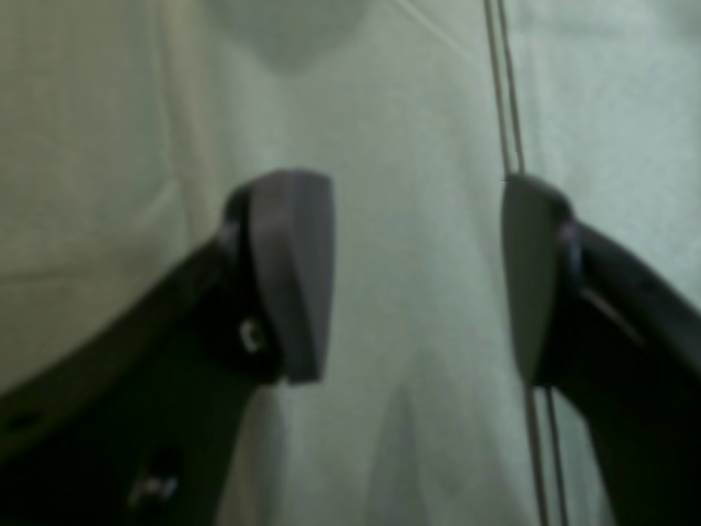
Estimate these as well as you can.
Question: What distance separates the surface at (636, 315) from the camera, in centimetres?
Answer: 6.6 centimetres

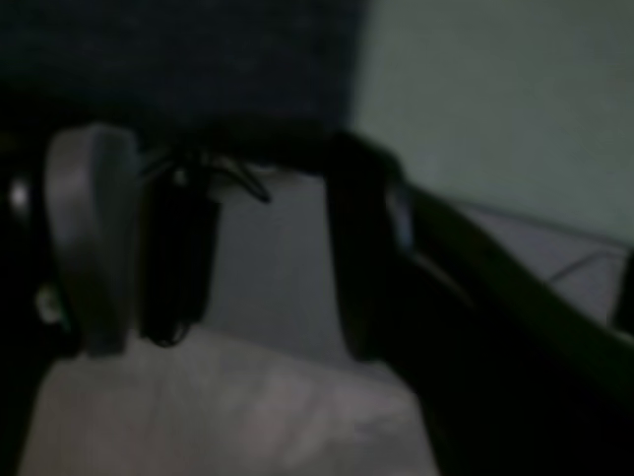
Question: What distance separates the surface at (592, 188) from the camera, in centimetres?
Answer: 11.9 centimetres

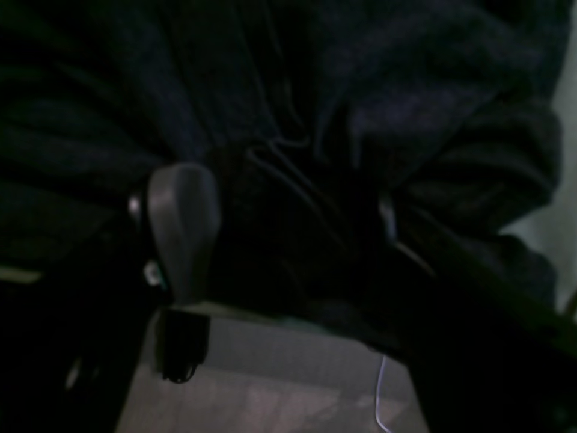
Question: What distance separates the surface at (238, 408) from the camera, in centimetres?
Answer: 83.3 centimetres

